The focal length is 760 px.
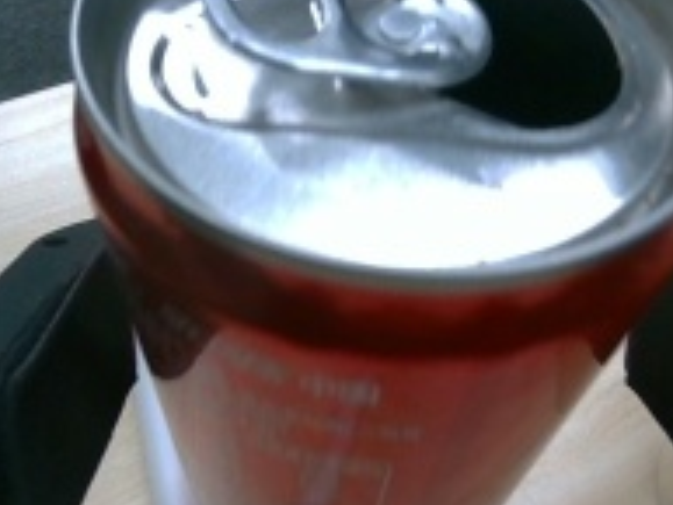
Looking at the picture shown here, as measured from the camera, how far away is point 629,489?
19.1 centimetres

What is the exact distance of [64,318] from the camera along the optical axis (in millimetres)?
75

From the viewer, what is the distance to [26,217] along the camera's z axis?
0.754ft

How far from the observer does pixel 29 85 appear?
1176mm

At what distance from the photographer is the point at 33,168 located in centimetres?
24.1

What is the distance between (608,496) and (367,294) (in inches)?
6.25

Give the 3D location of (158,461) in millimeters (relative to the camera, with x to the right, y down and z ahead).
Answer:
(-43, 51, 187)

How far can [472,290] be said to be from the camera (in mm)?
56

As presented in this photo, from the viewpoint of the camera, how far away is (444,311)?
0.06 m

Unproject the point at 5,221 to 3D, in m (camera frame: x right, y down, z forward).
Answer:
(-0.101, -0.010, 0.229)

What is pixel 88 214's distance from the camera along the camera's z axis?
231mm

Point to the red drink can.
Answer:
(399,318)
